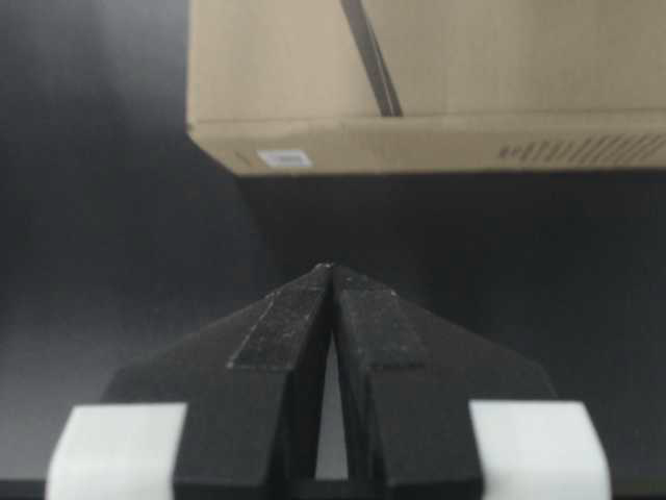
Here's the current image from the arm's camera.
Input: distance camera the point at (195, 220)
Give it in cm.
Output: 31.7
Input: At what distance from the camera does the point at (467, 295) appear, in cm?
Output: 29.3
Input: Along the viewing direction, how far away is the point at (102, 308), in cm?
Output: 32.2
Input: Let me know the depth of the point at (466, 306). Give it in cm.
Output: 29.3
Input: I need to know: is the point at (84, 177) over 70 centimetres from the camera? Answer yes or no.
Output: no
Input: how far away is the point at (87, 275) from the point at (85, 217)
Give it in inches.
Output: 1.1
